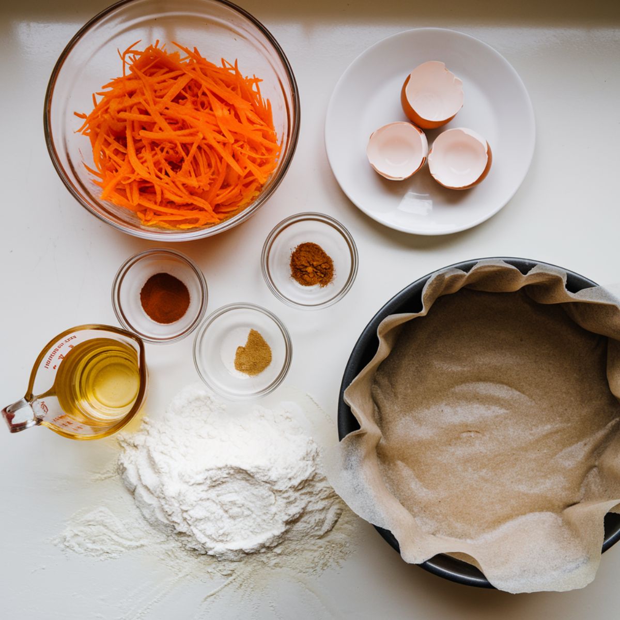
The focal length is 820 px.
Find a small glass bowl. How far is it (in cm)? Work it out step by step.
Position in the image: (227, 344)
Edge pixels: (195, 360), (290, 340)
Span in the image = √((290 − 195)² + (360 − 340)²) = 97 px
Actual span ≈ 8.0 cm
Distance = focal length × actual span ÷ span in the image = 820 × 8.0 ÷ 97 = 67.6 cm
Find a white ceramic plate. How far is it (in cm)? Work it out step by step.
Position in the image: (477, 113)
Edge pixels: (325, 141), (533, 119)
Span in the image = √((533 − 325)² + (141 − 119)²) = 209 px
Actual span ≈ 16.6 cm
Distance = focal length × actual span ÷ span in the image = 820 × 16.6 ÷ 209 = 65.1 cm
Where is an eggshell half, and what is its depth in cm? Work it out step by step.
Position in the image: (431, 95)
Edge pixels: (424, 128), (439, 61)
Span in the image = √((439 − 424)² + (128 − 61)²) = 69 px
Actual span ≈ 5.4 cm
Distance = focal length × actual span ÷ span in the image = 820 × 5.4 ÷ 69 = 64.2 cm
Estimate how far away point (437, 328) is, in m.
0.61
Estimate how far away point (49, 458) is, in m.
0.67
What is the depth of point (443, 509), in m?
0.61
